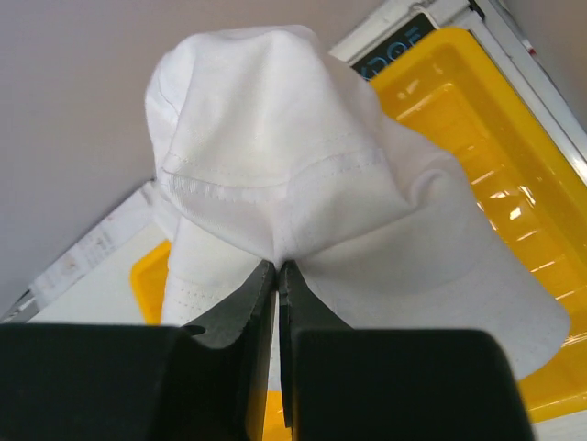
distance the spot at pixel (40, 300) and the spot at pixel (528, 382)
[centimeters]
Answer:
About 66.3cm
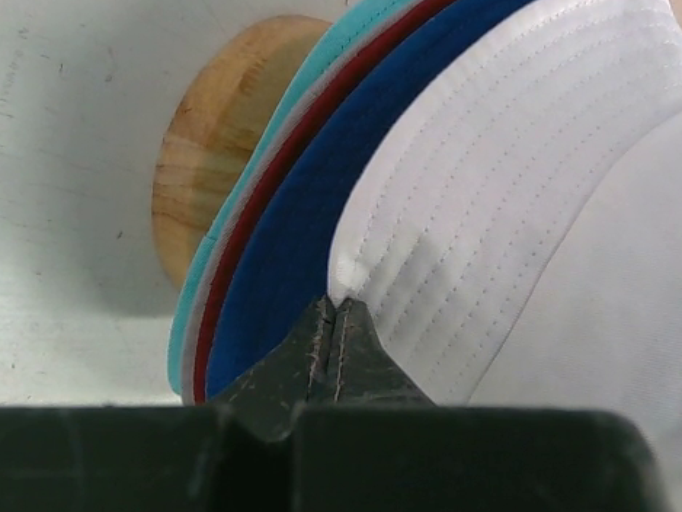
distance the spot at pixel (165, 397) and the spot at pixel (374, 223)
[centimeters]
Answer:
About 20.3cm
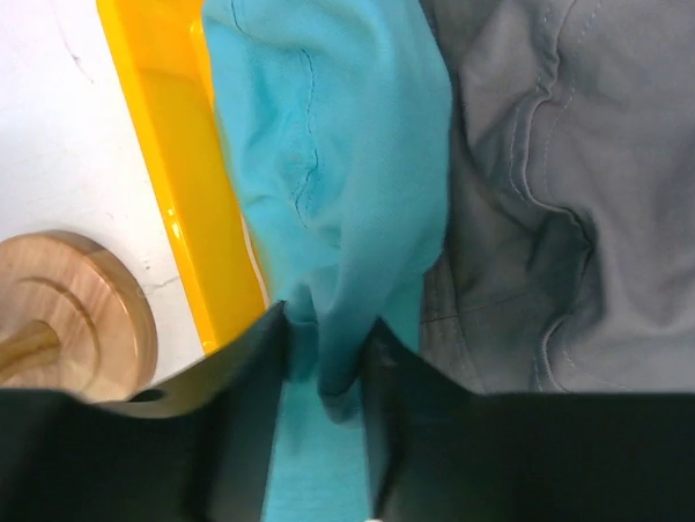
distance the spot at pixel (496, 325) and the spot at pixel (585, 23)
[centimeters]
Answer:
About 10.7cm
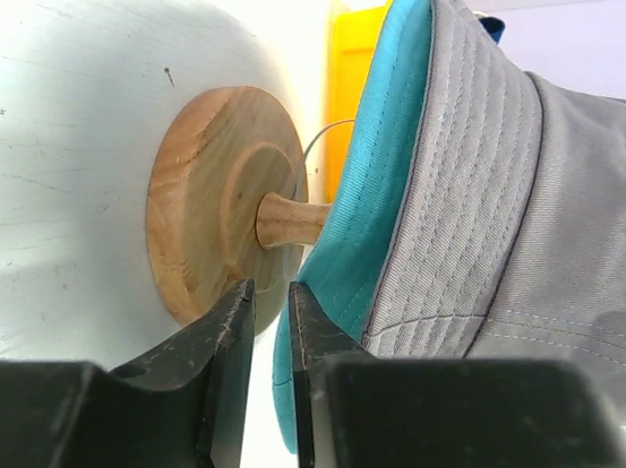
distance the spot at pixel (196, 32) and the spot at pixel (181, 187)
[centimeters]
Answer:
About 9.1cm
